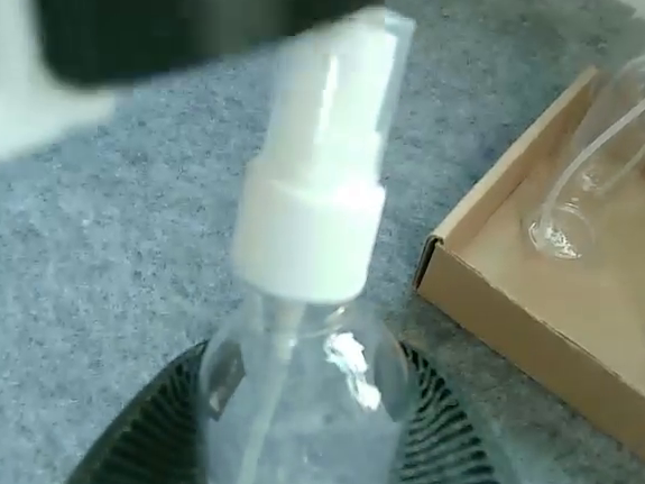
distance from camera to the point at (58, 327), in cm? Round it.
Answer: 21
Can you tell how far the point at (196, 125) is from the camera, in cm? Round it.
Answer: 28
Estimate the real-world distance between the point at (530, 115) and the point at (330, 407). Report lengths in cm. Round it.
Answer: 26
how far the point at (58, 327) from the point at (196, 125)
Report lengths in cm. Round it.
Answer: 13
what is distance of the point at (144, 120) to the camera
Report lengths in cm. Round it.
Answer: 28
Camera-to-point at (416, 74) range, in cm? Round it.
Answer: 32
which one closer to camera, the point at (330, 407) or the point at (267, 108)?
Answer: point at (330, 407)
